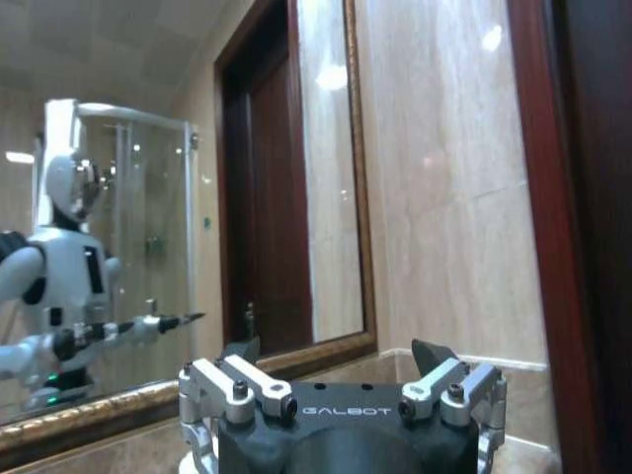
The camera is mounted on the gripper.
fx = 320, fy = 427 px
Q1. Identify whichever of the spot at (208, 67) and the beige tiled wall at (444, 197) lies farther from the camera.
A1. The spot at (208, 67).

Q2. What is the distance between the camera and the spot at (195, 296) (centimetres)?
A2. 189.5 cm.

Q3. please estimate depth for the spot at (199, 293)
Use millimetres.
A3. 1879 mm.

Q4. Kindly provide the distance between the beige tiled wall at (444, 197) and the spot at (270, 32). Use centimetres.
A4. 112.6 cm.

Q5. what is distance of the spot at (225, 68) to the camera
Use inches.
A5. 69.1 in.

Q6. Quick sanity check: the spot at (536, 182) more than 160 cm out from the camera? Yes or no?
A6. No.

